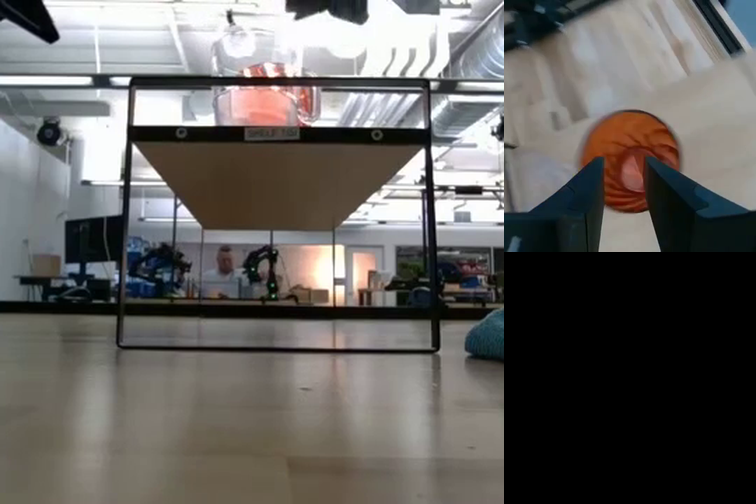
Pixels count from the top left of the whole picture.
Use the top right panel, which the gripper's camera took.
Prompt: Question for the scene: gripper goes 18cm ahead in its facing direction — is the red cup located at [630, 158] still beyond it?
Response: No.

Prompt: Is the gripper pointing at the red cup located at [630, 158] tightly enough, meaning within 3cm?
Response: No.

